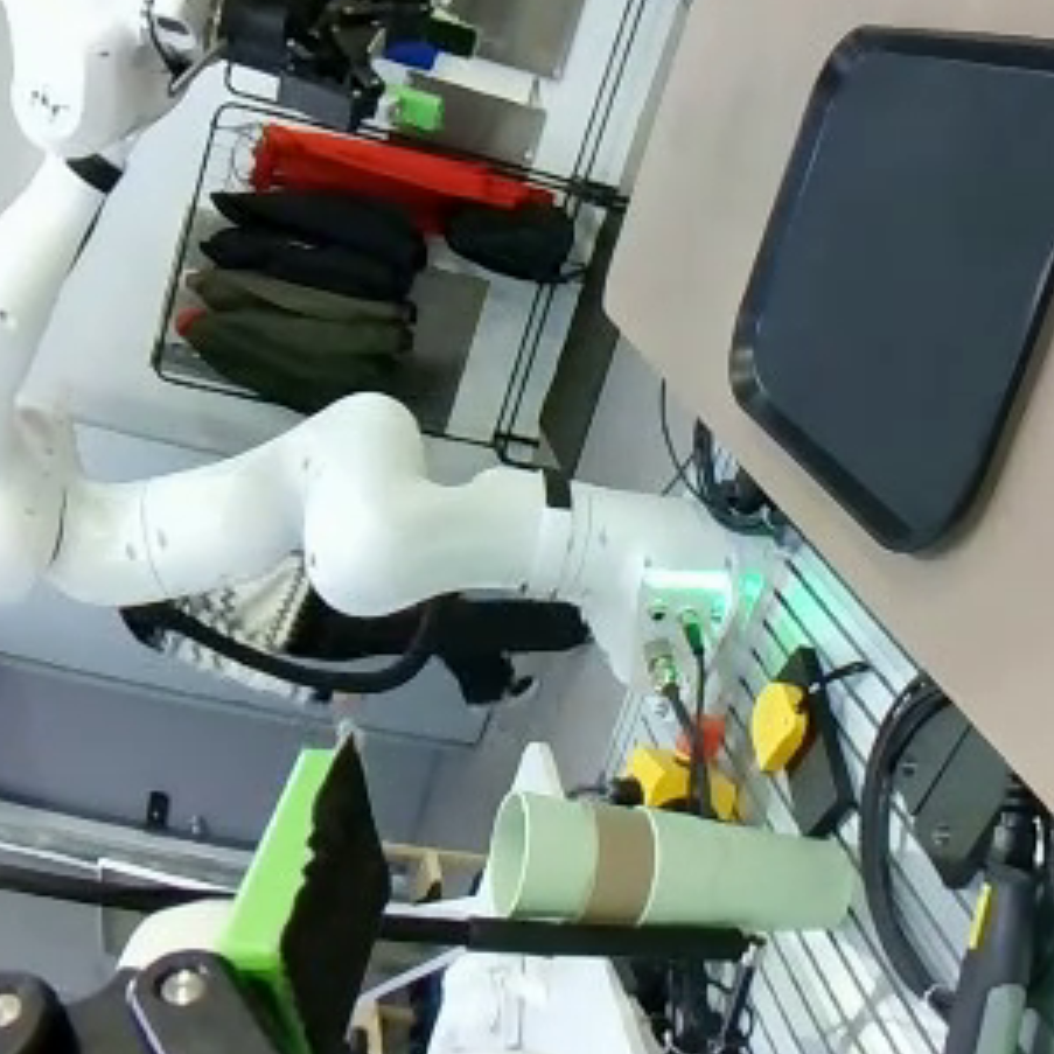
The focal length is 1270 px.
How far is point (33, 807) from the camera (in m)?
4.70
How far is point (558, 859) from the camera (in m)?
0.78
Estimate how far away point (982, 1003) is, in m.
0.64
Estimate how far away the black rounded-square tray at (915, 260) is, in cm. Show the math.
True size ≈ 26.6 cm
Edge pixels: (834, 492), (990, 35)
Size in pixels = √((990 - 834)² + (492 - 35)²) = 483 px
Distance from the camera = focal length × true size / size in pixels = 1270 × 26.6 / 483 = 69.9 cm
